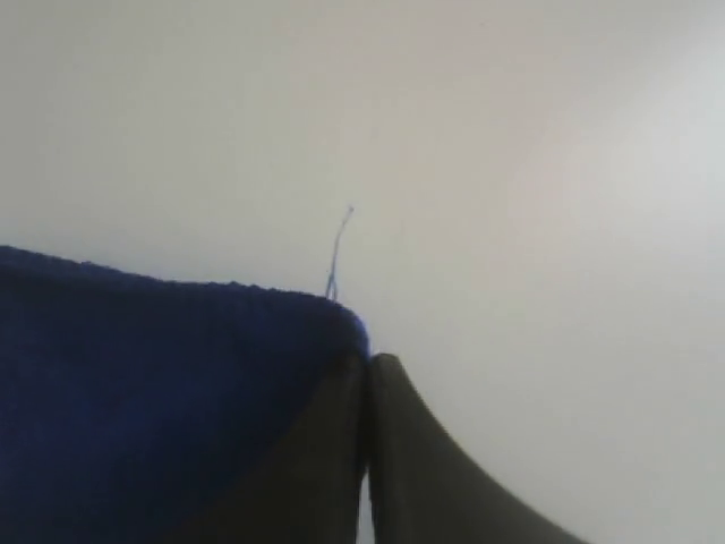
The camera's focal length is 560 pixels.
[request] how far left or right do the fingers have to go to be in line with the blue towel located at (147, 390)
Tell me briefly.
[reply] Maybe 54 millimeters left.
[request] How far ahead along the tool axis is the blue towel from the TCP? Tell me briefly.
[reply] 17 millimeters from the fingertips.
